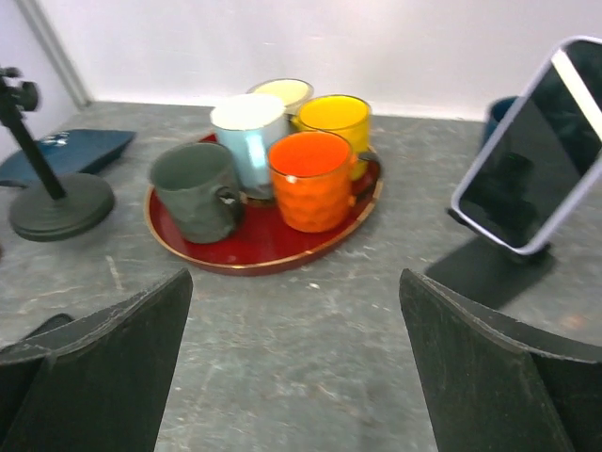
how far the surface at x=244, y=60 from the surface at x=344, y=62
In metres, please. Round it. 0.18 m
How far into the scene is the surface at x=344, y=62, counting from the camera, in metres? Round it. 0.60 m
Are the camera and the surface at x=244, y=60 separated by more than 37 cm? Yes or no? yes
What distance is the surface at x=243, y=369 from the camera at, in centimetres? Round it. 32 cm
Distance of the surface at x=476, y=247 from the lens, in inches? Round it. 15 in
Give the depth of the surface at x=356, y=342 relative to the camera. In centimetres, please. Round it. 33 cm
